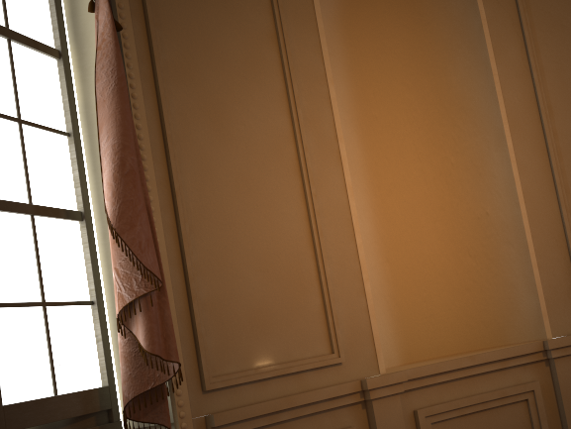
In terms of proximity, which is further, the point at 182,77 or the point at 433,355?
the point at 433,355

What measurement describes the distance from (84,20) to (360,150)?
1.60 m

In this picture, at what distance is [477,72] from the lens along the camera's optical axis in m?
4.43

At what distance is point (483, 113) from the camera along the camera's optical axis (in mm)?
4415

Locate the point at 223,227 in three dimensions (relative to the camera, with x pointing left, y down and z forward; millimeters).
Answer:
(239, 50, 3468)

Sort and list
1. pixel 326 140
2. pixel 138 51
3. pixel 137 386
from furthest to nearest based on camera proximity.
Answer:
pixel 326 140, pixel 138 51, pixel 137 386

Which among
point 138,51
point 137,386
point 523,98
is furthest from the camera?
point 523,98

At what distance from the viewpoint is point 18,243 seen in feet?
9.72

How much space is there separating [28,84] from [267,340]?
1289 millimetres

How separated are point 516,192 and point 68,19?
2196 millimetres

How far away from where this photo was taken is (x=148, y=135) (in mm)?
3321

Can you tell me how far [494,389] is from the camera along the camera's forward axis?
3.99 metres

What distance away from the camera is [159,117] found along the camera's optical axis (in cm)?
338

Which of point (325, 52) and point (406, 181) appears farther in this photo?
point (406, 181)

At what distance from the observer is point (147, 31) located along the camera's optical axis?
3.43 metres

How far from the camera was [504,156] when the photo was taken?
4303 millimetres

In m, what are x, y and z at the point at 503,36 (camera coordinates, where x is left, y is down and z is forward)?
(-1.11, -0.91, 4.39)

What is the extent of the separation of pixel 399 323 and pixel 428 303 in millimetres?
197

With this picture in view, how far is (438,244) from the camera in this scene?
451 cm

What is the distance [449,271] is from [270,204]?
1279mm

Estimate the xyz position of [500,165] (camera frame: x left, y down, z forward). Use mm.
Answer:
(-1080, -245, 4338)

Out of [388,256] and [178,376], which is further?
[388,256]

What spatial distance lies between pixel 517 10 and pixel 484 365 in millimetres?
1826
